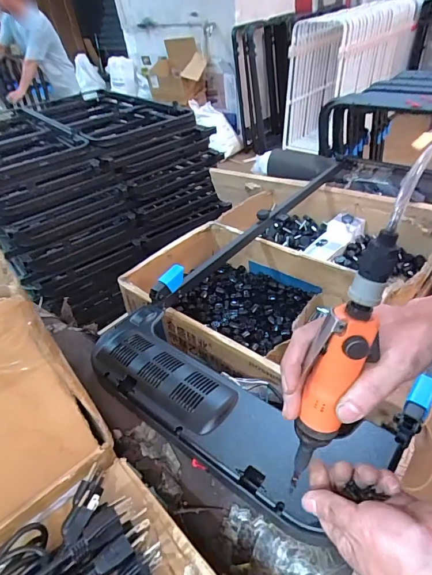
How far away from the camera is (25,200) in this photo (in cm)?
146.7

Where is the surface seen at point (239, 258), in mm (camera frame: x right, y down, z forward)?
(67, -81, 1065)

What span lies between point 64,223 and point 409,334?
4.998 ft

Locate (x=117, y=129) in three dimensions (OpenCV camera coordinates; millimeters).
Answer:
(-600, -963, 2321)

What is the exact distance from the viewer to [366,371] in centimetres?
31.7

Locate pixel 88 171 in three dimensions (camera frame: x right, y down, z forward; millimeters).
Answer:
(-519, -474, 1555)

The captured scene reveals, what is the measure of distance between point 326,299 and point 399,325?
61.8 cm

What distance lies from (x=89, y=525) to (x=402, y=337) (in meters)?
0.349

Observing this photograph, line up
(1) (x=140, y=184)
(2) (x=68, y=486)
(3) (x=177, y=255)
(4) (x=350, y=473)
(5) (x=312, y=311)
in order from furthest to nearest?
(1) (x=140, y=184)
(3) (x=177, y=255)
(5) (x=312, y=311)
(2) (x=68, y=486)
(4) (x=350, y=473)

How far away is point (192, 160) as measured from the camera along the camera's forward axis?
6.048 ft

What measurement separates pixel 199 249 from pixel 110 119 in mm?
1612

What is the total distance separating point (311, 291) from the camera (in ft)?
3.131

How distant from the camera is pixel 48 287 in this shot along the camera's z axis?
162.8cm

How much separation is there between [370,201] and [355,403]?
931 mm

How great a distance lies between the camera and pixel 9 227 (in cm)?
144.0

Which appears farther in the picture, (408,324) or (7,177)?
(7,177)

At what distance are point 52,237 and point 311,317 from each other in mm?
1159

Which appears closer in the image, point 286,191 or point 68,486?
point 68,486

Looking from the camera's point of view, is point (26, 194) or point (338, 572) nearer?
point (338, 572)

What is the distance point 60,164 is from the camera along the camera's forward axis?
1.482m

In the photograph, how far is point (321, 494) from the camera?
382 mm

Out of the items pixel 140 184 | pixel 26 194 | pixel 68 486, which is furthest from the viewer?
pixel 140 184

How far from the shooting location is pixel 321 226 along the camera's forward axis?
4.105 feet
